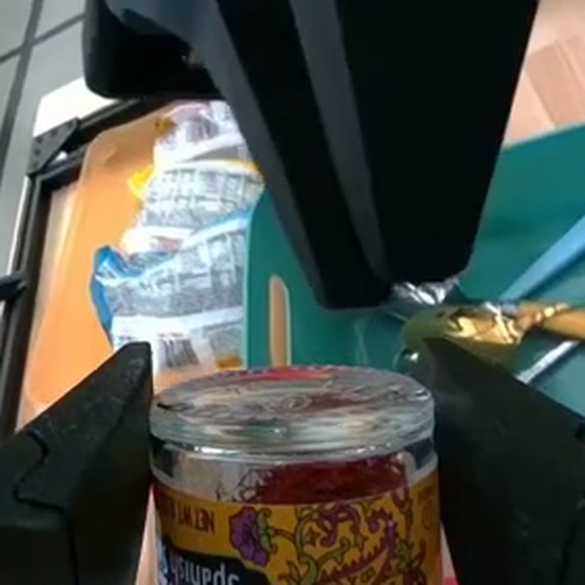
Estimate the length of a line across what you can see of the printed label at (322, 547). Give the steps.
Actual size ≈ 3.6 cm
Opposite edges: (159, 553), (440, 544)
Size in the image = √((440 − 159)² + (553 − 544)²) = 281 px
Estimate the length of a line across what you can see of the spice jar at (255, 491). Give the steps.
Actual size ≈ 3.5 cm
Opposite edges: (156, 491), (435, 491)
Size in the image = 435 − 156 = 279 px
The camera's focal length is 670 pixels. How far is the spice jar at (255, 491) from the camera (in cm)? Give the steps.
Distance from the camera = focal length × actual size / size in the image = 670 × 3.5 / 279 = 8.4 cm
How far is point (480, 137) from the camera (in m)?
0.079
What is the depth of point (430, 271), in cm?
8.0
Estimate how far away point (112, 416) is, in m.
0.078
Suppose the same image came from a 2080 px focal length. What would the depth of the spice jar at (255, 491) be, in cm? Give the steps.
Distance from the camera = focal length × actual size / size in the image = 2080 × 3.5 / 279 = 26.1 cm
